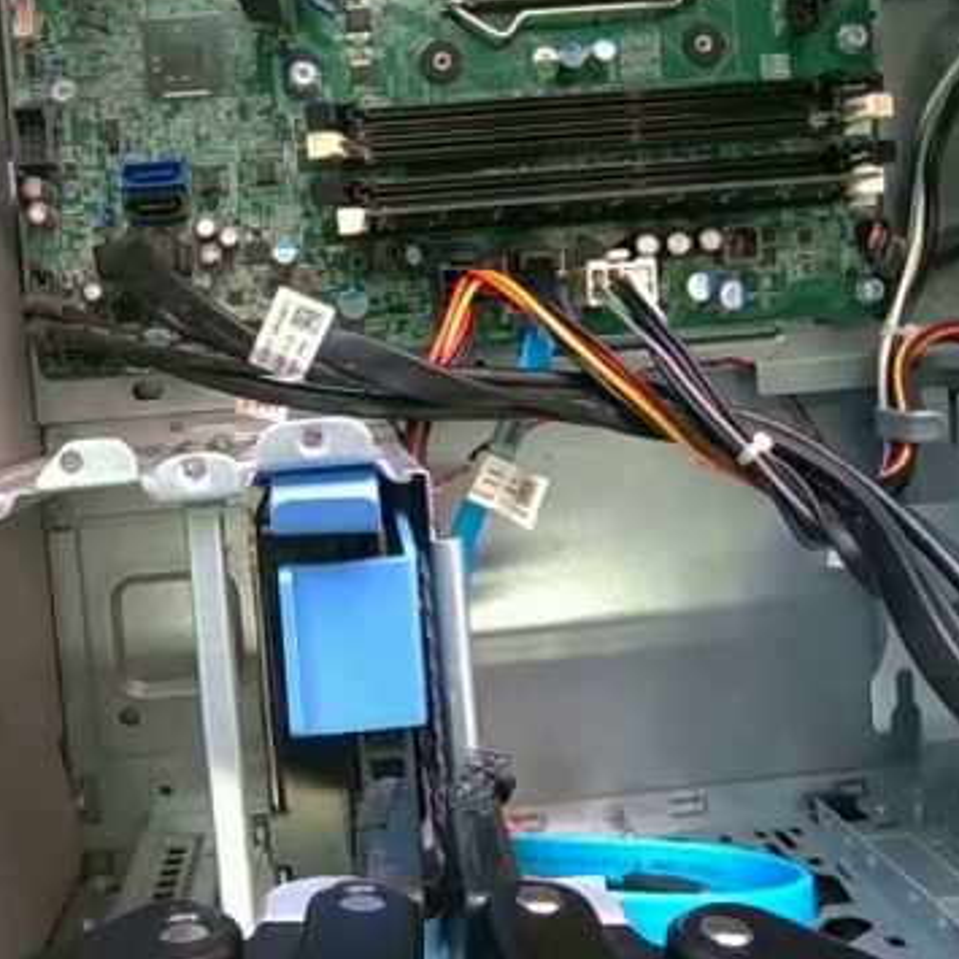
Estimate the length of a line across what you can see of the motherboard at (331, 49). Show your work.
Actual size: about 24.5 cm
Opposite edges: (9, 49), (871, 49)
Size in pixels = 871 - 9 = 862 px
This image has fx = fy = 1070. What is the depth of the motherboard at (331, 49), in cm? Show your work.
Distance = focal length * actual size / size in pixels = 1070 * 24.5 / 862 = 30.4 cm
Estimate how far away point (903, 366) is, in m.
0.29
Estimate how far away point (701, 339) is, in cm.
31.4
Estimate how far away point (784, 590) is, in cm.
32.9
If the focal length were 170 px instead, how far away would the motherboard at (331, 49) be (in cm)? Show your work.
Distance = focal length * actual size / size in pixels = 170 * 24.5 / 862 = 4.8 cm
